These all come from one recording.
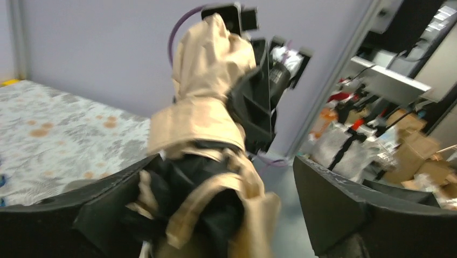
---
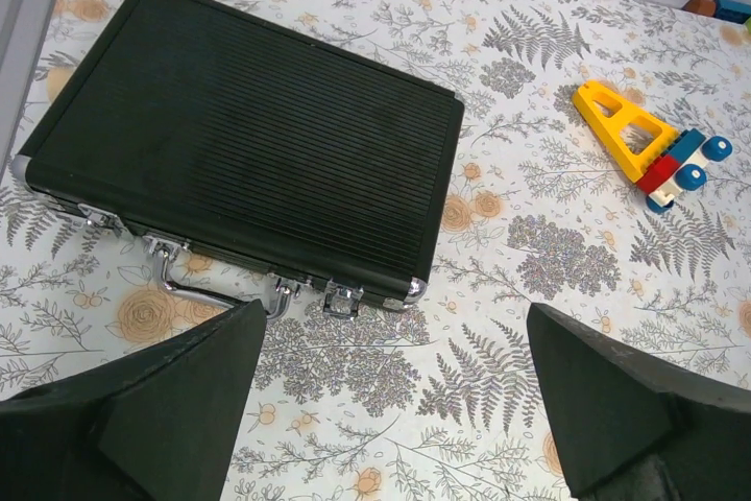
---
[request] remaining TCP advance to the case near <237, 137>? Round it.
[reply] The case near <237, 137> is 8 inches ahead.
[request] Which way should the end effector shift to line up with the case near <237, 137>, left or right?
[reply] Easy: left.
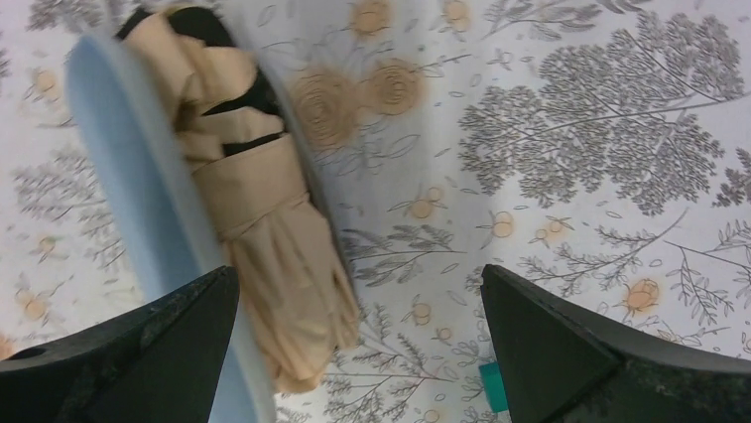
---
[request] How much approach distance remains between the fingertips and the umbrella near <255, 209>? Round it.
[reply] The umbrella near <255, 209>: 2 inches.
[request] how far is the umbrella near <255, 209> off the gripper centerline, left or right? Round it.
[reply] 2 inches to the left, more or less.
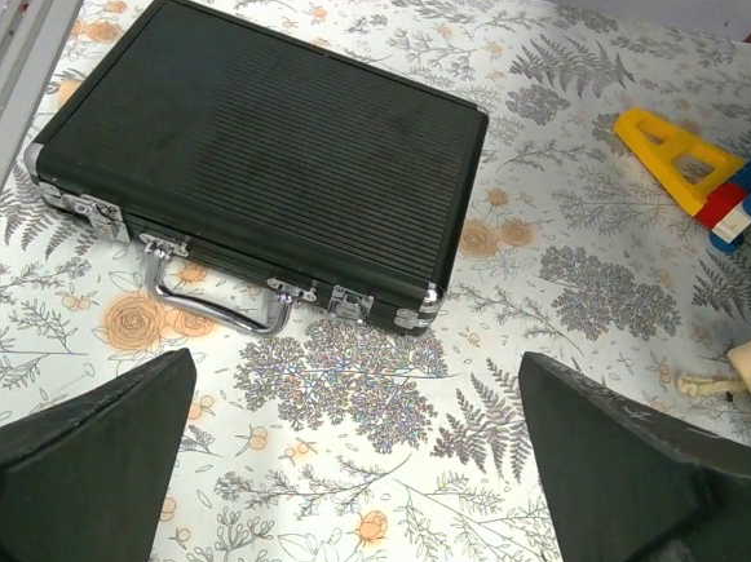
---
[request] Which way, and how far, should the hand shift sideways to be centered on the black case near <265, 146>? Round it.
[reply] Roughly 3 inches to the left.
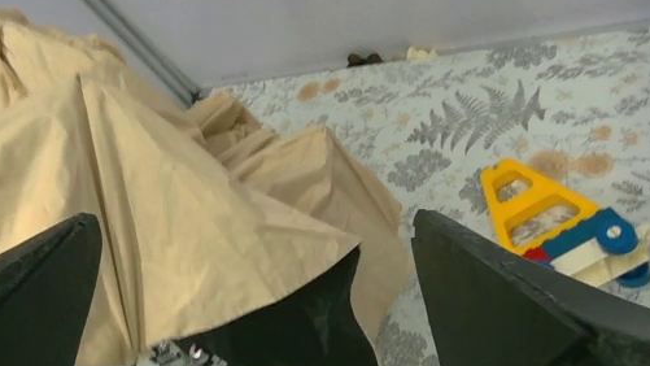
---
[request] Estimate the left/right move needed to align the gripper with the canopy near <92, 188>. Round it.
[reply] It comes to 3 inches to the left.
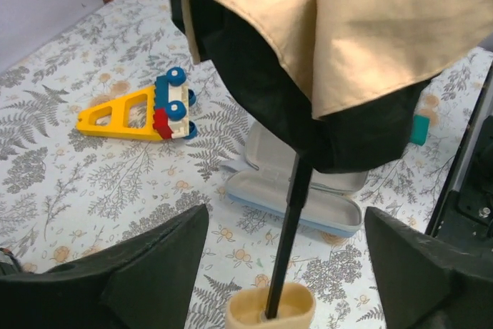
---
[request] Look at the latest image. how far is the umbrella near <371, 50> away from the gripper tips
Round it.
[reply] I estimate 4 inches.
